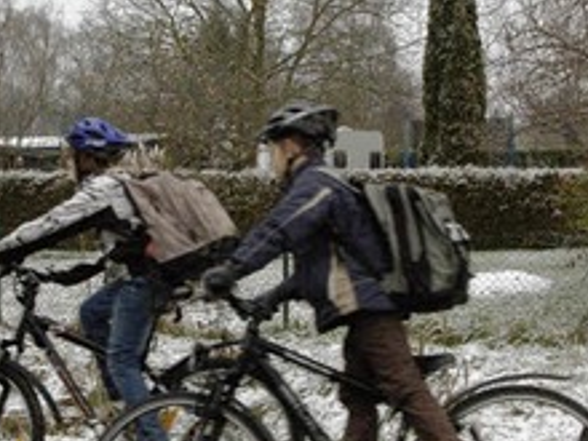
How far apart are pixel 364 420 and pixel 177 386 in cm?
68

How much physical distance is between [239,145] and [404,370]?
18908 millimetres

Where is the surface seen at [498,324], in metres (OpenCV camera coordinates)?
(1.72, 0.88, 10.80)

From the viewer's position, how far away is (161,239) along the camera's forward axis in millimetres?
4774

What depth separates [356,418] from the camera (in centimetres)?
448

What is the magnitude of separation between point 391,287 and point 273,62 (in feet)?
92.0

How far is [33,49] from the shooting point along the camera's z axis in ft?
159

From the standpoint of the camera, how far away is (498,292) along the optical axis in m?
13.8

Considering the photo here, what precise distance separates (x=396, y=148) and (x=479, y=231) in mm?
25635

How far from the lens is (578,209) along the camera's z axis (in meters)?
12.3

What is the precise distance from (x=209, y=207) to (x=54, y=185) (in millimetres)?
17239

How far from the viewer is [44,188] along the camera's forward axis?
71.7ft

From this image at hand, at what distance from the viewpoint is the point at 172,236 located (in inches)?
188

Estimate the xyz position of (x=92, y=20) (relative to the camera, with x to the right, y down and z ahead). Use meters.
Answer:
(-5.98, -5.95, 35.94)

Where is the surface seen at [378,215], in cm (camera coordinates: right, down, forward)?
(27, -2, 414)

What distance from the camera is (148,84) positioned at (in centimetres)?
2475

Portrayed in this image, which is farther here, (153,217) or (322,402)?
(322,402)

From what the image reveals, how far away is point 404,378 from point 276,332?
6083 millimetres

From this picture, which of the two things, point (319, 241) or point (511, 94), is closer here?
point (319, 241)

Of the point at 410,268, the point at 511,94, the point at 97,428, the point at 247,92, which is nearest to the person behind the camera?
the point at 410,268

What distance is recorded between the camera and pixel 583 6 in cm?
1405

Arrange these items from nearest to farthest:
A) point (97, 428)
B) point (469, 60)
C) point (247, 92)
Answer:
point (97, 428) < point (247, 92) < point (469, 60)
